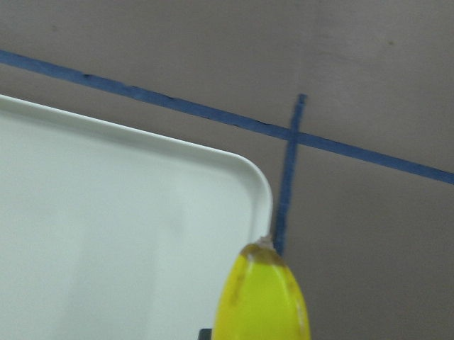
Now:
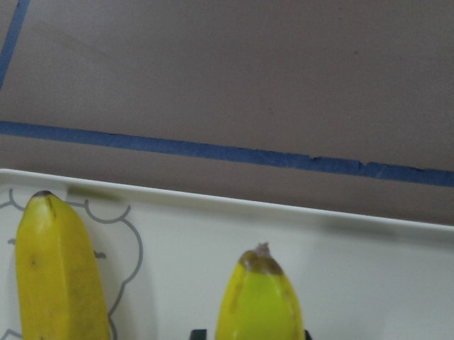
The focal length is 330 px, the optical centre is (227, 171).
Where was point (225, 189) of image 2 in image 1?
out of view
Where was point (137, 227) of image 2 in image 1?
out of view
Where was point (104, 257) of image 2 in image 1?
out of view
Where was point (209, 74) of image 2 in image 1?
out of view
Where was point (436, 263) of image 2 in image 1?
[121, 155]
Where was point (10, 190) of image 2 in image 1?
out of view
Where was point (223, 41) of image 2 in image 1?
out of view
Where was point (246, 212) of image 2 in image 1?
out of view
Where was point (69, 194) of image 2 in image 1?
out of view
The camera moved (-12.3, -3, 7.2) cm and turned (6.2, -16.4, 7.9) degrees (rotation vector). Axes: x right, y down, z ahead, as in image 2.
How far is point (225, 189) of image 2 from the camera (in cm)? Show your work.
In image 1: out of view, so can't triangulate
Depth ≈ 20.8 cm
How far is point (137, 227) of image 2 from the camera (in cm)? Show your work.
In image 1: out of view, so can't triangulate
Depth ≈ 20.7 cm
